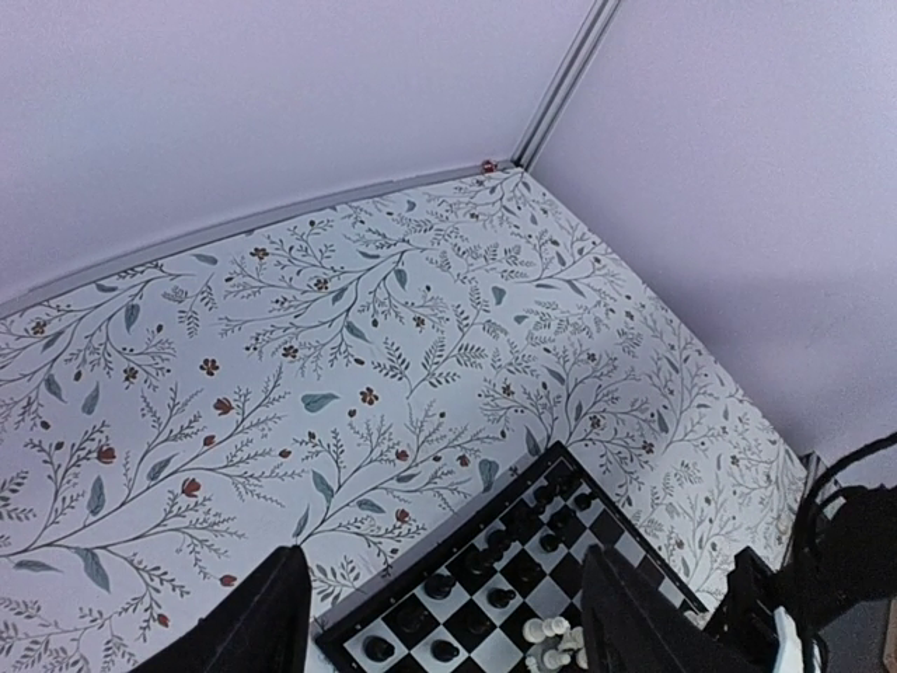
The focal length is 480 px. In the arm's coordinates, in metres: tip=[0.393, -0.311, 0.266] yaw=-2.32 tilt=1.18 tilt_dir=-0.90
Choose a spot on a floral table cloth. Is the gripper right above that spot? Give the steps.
Floral table cloth: pixel (316, 379)
Spot straight below the gripper: (313, 633)
Error right in the image ~ -0.025 m
Error up in the image ~ 0.210 m
Image right, in the arm's axes = (cos(yaw), sin(yaw)) = (cos(-2.32), sin(-2.32)) = (-0.681, -0.732)
Image up, in the arm's axes = (-sin(yaw), cos(yaw)) = (0.732, -0.681)
Move = error right * image right + error up * image up = -0.025 * (-0.681, -0.732) + 0.210 * (0.732, -0.681) = (0.171, -0.125) m
New position = tip + move = (0.393, -0.311) + (0.171, -0.125) = (0.564, -0.436) m
Length of the move = sqrt(0.171**2 + (-0.125)**2) = 0.212 m
Lined up (within 0.02 m)? 0.212 >= 0.02, so no
